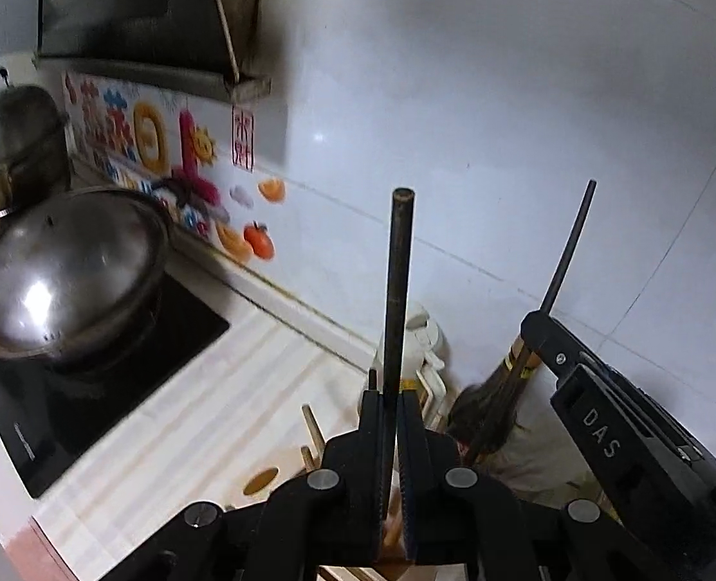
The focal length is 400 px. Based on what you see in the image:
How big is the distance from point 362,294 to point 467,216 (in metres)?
0.181

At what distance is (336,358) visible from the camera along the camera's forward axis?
54.9 centimetres

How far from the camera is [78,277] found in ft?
1.285

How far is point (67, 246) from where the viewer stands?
1.294 feet

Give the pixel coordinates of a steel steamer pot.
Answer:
[4, 157]

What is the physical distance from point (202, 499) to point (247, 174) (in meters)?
0.406

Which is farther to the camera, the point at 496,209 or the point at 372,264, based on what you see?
the point at 372,264

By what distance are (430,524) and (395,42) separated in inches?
13.99

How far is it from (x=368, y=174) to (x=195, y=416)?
14.11 inches

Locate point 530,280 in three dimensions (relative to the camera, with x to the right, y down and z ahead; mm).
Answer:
(167, -10, 355)

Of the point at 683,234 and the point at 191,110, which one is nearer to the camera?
the point at 683,234

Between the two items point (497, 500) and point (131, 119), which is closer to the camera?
point (497, 500)

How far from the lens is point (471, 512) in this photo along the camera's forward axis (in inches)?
2.39

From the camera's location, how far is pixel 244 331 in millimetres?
560

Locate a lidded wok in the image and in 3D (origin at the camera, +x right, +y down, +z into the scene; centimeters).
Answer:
[69, 286], at (-35.1, -0.6, 38.1)

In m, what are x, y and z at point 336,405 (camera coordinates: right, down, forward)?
(-0.029, 0.149, 0.494)

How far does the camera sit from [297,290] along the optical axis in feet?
1.829

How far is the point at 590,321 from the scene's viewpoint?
1.110 feet

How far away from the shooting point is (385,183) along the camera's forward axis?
0.388 meters
